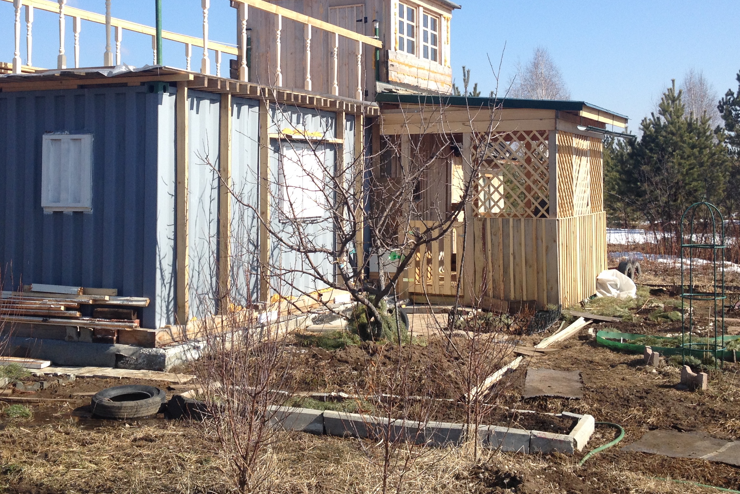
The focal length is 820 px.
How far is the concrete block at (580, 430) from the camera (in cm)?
597.7
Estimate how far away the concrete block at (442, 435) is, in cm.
582.0
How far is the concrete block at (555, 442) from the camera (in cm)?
568.0
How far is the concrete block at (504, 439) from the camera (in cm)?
577.7
